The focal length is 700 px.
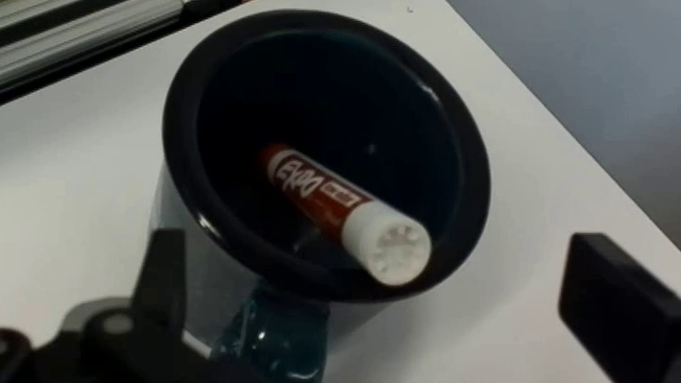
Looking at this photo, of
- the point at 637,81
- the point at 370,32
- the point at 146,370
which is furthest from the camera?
the point at 637,81

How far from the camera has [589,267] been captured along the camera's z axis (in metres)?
0.157

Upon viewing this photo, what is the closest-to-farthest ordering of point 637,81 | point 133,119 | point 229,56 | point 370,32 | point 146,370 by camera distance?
point 146,370, point 229,56, point 370,32, point 133,119, point 637,81

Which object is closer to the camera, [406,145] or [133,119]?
[406,145]

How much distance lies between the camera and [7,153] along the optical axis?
0.888 ft

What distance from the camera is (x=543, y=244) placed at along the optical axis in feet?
1.124

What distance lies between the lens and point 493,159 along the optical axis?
357mm

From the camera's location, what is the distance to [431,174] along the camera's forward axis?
24.5 cm

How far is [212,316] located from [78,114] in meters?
0.117

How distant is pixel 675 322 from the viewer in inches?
5.23

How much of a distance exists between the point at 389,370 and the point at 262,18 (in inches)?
5.77

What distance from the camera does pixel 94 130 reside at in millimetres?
289

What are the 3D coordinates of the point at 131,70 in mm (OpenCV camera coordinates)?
(-95, -55, 308)

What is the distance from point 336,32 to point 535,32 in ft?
3.393

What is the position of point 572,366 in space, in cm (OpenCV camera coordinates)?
(9.7, 7.4, 31.8)

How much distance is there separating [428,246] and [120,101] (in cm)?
16.8

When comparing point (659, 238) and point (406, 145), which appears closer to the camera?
point (406, 145)

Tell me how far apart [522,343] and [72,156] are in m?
0.205

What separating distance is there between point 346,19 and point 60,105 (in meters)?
0.131

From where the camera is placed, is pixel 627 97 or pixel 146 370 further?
pixel 627 97

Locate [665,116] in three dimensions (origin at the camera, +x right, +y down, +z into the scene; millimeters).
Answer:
(469, -111, 1112)

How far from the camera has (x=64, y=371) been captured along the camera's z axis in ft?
0.352

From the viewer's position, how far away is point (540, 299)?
0.329m
